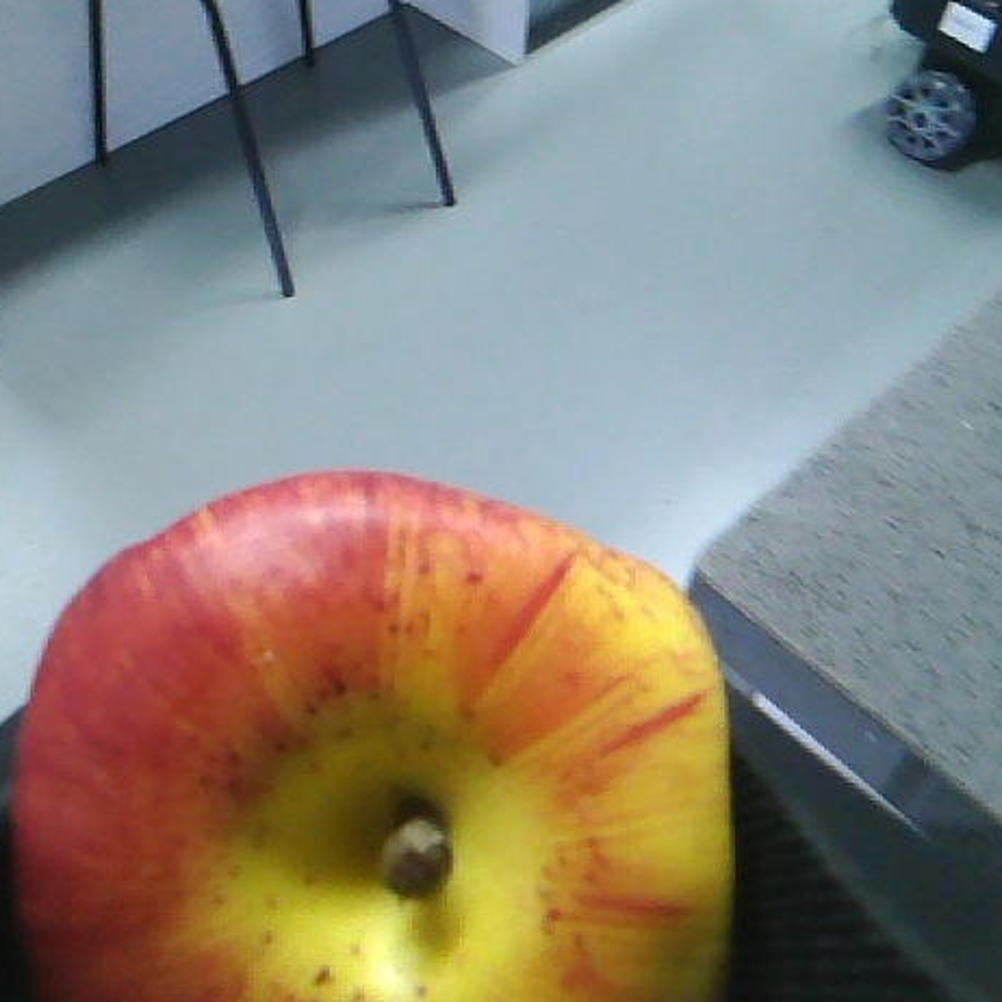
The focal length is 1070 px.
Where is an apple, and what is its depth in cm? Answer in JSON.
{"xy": [374, 753], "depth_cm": 8.7}
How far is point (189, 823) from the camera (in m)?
0.083
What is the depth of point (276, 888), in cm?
8.4
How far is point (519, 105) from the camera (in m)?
2.022
